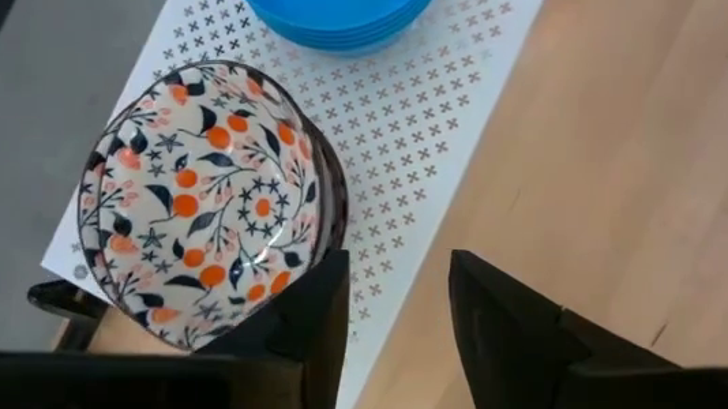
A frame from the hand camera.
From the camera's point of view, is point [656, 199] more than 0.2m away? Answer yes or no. yes
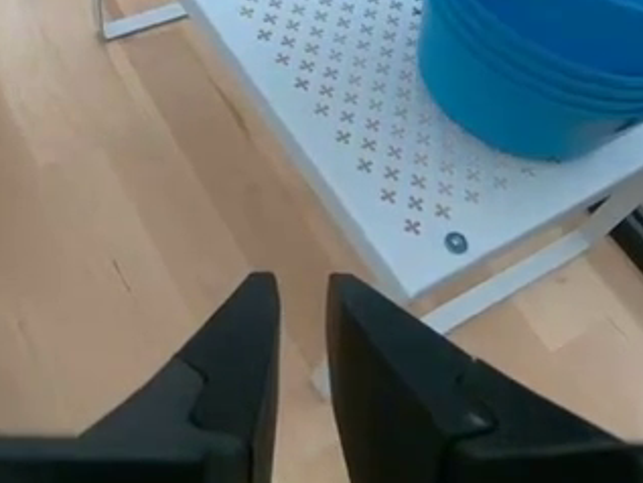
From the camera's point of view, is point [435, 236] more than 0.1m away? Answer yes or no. yes
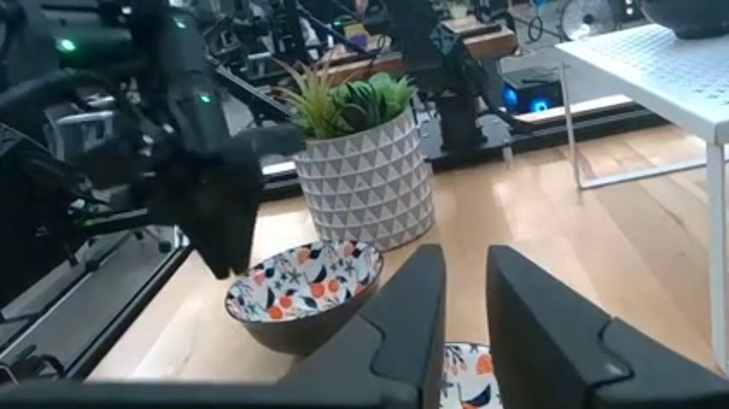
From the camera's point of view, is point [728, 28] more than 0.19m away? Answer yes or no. yes
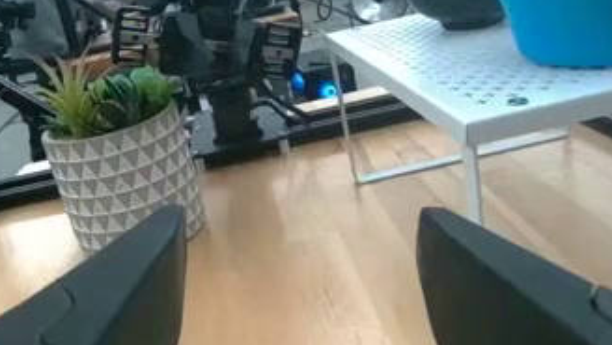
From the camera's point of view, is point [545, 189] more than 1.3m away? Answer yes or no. no
